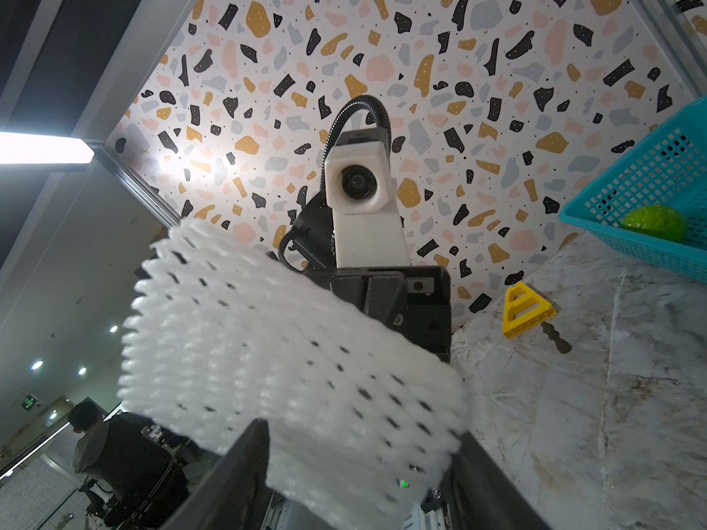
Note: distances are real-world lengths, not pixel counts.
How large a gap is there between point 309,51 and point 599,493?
84.2cm

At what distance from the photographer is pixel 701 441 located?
279 mm

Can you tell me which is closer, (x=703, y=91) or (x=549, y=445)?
(x=549, y=445)

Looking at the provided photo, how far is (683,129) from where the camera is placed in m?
0.47

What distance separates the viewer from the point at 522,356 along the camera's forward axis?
0.51 meters

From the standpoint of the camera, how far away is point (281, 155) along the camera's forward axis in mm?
737

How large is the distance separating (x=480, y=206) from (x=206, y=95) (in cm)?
70.8

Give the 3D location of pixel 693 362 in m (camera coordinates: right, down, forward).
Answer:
(0.374, 0.100, 0.325)

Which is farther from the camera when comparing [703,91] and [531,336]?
[703,91]

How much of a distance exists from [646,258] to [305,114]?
68.8cm

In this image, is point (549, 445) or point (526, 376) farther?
point (526, 376)

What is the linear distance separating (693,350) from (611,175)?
29.3cm

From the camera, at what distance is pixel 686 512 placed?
10.12 inches

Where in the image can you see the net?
(280, 358)

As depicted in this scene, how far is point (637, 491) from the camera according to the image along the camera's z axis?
289 millimetres

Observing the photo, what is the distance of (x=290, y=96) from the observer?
27.54 inches

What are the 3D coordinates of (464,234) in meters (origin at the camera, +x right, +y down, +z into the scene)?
(0.274, -0.071, 0.730)

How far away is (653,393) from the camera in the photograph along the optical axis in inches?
13.11
